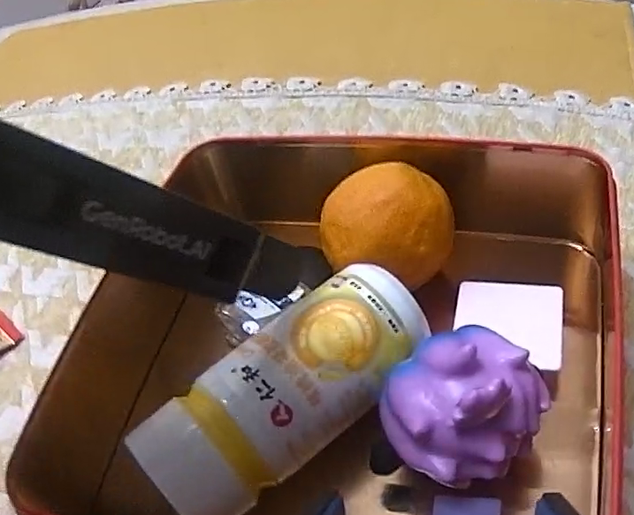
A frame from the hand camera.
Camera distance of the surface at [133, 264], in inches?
5.2 in
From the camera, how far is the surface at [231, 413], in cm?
20.0 cm
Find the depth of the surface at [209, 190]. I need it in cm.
30.8 cm
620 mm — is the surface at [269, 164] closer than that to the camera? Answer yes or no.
yes
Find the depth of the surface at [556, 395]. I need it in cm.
23.2 cm
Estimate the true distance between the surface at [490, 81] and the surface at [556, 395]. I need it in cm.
24.5 cm
